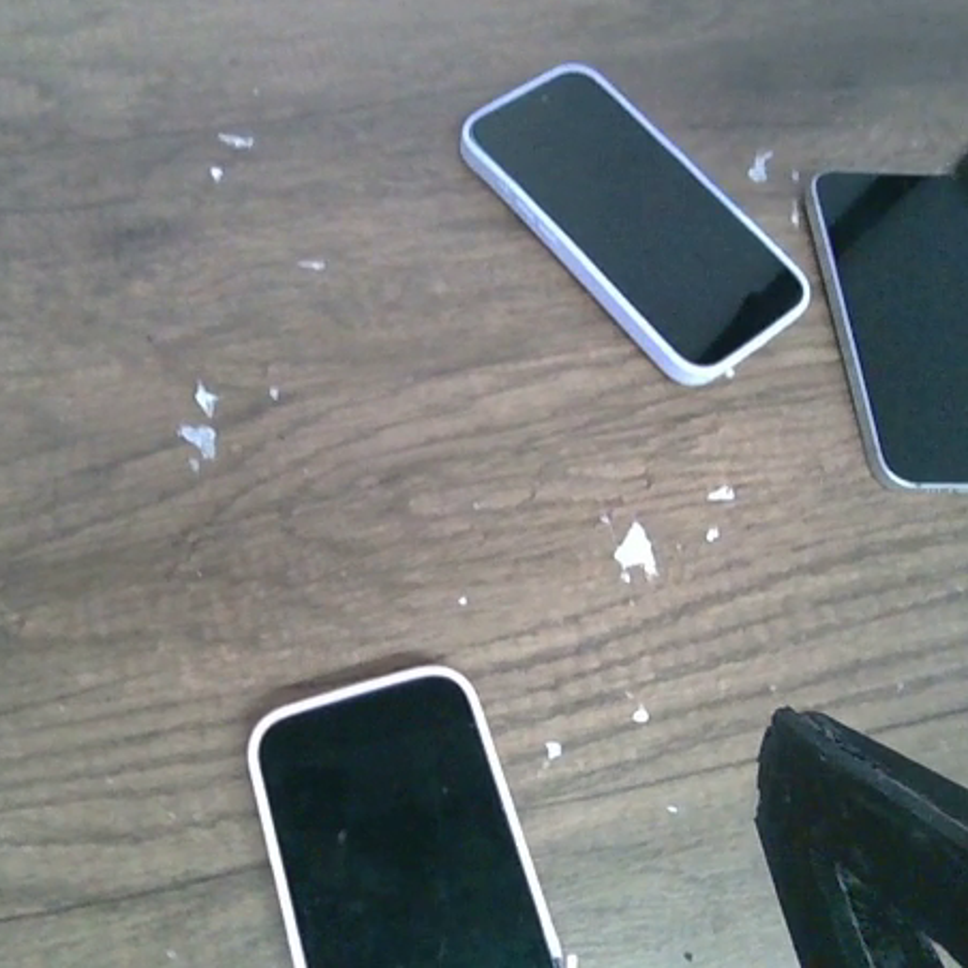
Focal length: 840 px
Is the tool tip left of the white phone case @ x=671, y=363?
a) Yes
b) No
a)
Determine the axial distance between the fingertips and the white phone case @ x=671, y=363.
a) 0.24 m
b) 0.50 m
a)
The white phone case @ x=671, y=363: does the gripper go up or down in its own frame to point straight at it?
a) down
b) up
a)
